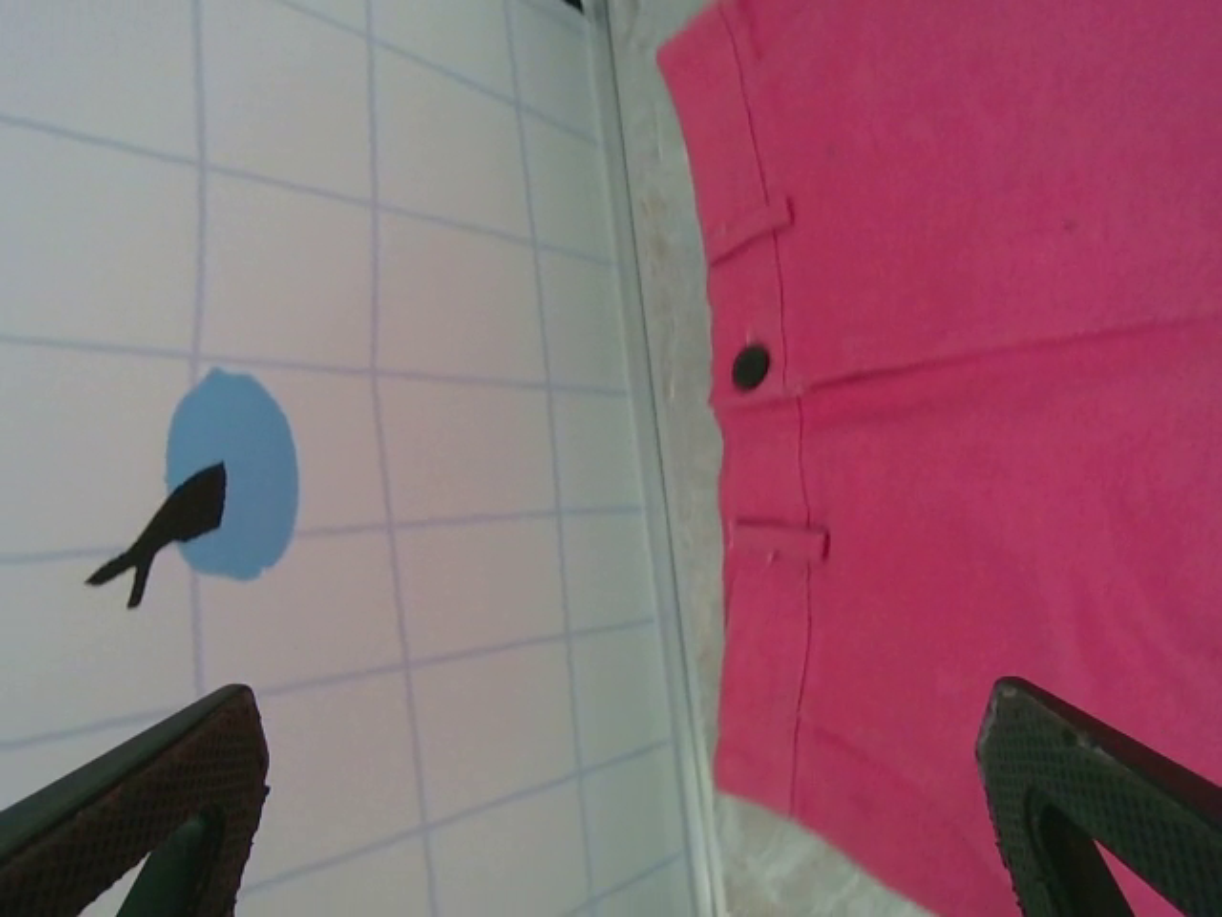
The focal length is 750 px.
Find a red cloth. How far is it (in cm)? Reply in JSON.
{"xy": [961, 195], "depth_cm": 27.8}
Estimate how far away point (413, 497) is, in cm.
35.4
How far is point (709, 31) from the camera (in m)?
0.355
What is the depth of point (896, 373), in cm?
29.2
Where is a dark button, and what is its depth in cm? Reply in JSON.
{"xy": [753, 362], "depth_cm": 33.1}
